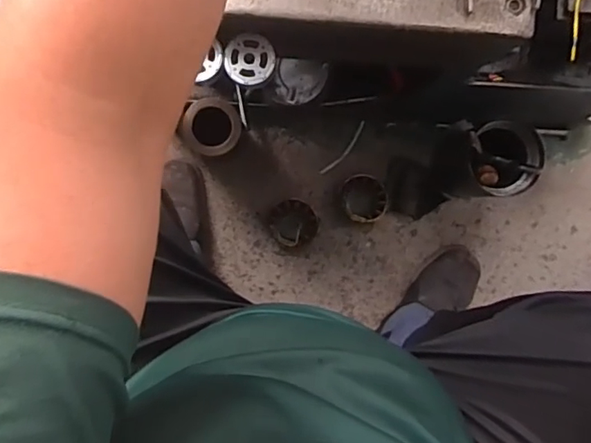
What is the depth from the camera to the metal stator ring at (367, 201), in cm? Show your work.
Edge pixels: (364, 174), (364, 223)
Physical size across the line of sight ≈ 8.7 cm
Apparent size = 223 - 174 = 49 px
Focal length ≈ 520 px
Depth = focal length · physical size / apparent size = 520 · 8.7 / 49 = 92.3 cm
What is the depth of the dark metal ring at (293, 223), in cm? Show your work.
Edge pixels: (268, 223), (319, 223)
Physical size across the line of sight ≈ 9.1 cm
Apparent size = 319 - 268 = 51 px
Depth = focal length · physical size / apparent size = 520 · 9.1 / 51 = 92.8 cm
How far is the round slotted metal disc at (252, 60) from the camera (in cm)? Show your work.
Edge pixels: (249, 33), (249, 86)
Physical size across the line of sight ≈ 5.4 cm
Apparent size = 86 - 33 = 53 px
Depth = focal length · physical size / apparent size = 520 · 5.4 / 53 = 53.0 cm
